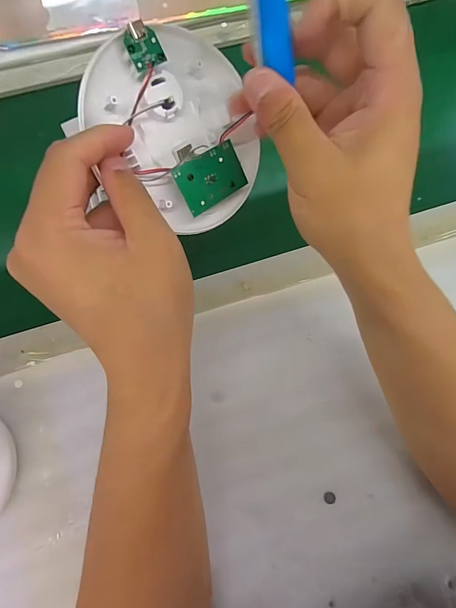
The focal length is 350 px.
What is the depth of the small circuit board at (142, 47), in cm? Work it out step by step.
Endpoints: (131, 22), (153, 67)
Real span: about 2.6 cm
Span in the image = sqrt((153 - 131)^2 + (67 - 22)^2) = 50 px
Depth = focal length * real span / span in the image = 350 * 2.6 / 50 = 18.2 cm
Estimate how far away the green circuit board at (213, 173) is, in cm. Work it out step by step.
Endpoints: (181, 193), (240, 164)
Real span: about 4.0 cm
Span in the image = sqrt((240 - 181)^2 + (193 - 164)^2) = 66 px
Depth = focal length * real span / span in the image = 350 * 4.0 / 66 = 21.2 cm
